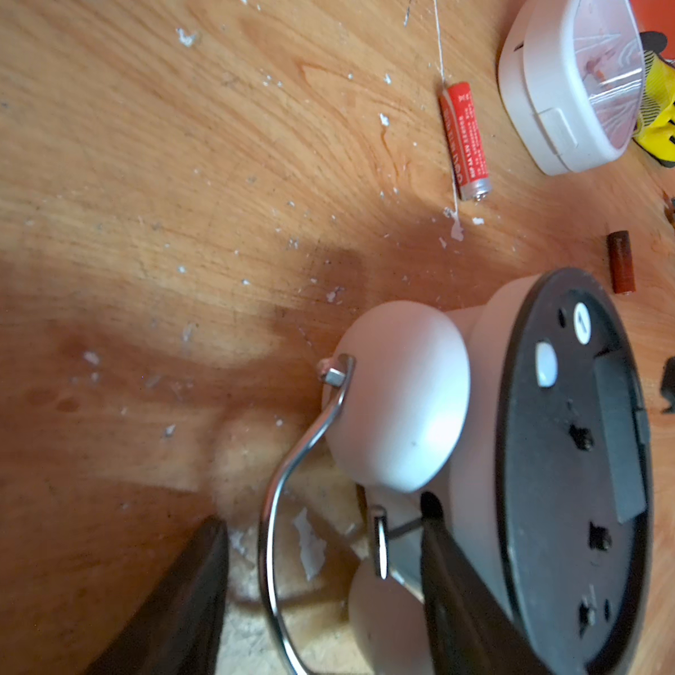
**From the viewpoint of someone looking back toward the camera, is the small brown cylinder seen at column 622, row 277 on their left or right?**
Left.

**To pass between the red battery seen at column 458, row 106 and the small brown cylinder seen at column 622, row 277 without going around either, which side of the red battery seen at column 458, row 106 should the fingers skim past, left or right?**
Right.

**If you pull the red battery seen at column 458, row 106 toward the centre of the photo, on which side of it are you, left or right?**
Left.

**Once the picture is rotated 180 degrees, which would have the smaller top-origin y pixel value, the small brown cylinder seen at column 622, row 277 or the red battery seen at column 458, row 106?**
The small brown cylinder.

